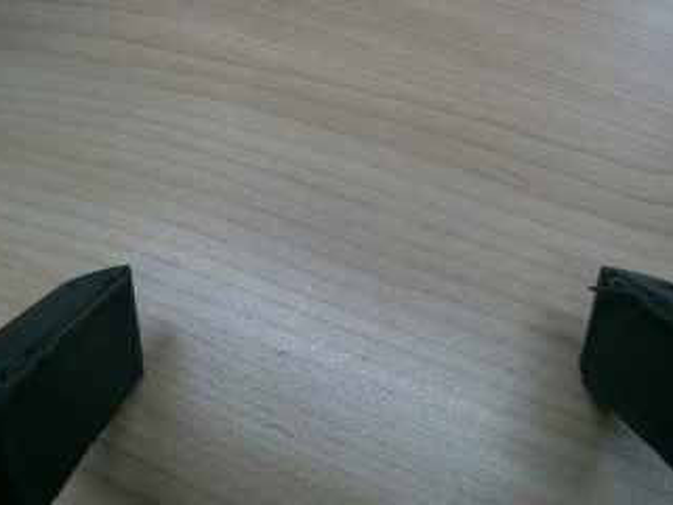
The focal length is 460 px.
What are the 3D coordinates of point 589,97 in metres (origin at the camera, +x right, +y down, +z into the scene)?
(0.072, -0.044, 0.132)

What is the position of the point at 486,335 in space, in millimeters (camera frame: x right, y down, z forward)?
(32, 18, 100)

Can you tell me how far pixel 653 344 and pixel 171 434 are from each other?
86mm

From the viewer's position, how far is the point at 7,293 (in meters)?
0.10

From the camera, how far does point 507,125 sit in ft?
0.42

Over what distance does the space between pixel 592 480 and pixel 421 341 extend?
1.59 inches

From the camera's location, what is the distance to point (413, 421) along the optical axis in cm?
9.2

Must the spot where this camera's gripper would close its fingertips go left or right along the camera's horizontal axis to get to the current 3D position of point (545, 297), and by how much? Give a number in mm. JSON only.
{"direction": "right", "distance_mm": 43}

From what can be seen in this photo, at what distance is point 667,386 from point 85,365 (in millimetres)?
86

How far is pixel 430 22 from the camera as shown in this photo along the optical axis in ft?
0.48

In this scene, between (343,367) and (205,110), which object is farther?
(205,110)

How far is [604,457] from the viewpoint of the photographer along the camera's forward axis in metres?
0.09

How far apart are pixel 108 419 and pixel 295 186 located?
0.07m

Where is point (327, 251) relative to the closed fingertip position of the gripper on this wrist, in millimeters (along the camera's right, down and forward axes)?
(-7, -7, -4)

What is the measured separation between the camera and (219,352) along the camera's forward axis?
97mm

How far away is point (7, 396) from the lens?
0.168ft

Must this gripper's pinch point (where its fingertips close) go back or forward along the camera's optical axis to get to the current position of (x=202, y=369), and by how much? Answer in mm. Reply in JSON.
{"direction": "back", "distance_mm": 17}

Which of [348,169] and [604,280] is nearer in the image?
[604,280]

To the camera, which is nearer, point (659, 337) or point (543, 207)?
point (659, 337)

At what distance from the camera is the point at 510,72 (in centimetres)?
13.6

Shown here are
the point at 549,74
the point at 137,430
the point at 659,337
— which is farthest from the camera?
the point at 549,74

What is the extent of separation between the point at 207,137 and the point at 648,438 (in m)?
0.11

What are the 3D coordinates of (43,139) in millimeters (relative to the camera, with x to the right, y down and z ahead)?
(-80, -31, 121)

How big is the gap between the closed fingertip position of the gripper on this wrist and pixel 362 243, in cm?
0.9

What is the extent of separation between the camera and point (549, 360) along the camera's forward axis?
0.10 metres

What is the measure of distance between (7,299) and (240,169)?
2.45 inches

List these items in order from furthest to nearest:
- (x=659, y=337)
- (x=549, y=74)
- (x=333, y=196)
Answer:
(x=549, y=74) > (x=333, y=196) > (x=659, y=337)
